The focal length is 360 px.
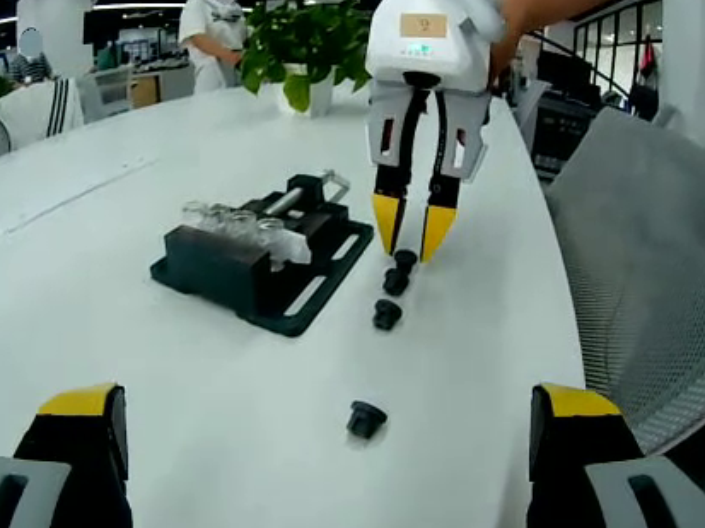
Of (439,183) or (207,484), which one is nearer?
(207,484)

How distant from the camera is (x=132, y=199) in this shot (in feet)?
1.240

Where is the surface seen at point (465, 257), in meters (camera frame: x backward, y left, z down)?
(-0.307, -0.099, -0.005)

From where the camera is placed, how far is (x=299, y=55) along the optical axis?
69.6 centimetres

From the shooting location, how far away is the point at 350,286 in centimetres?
26.5

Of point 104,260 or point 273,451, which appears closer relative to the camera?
point 273,451

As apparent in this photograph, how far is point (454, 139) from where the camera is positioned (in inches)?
9.15

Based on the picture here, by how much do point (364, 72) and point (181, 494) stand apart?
2.853 ft

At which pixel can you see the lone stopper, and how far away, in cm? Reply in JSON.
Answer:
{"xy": [364, 422], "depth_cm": 15.8}

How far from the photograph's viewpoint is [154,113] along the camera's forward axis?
899 millimetres

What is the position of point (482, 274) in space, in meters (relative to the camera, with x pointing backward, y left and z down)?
(-0.287, -0.107, 0.010)

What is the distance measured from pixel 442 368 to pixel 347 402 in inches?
2.39

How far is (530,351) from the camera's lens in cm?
21.3

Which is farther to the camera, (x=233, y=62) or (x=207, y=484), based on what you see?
(x=233, y=62)

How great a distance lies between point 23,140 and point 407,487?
3.821ft

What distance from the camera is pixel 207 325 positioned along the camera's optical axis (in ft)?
0.715

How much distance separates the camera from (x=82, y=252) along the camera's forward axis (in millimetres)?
274

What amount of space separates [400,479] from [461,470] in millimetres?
30
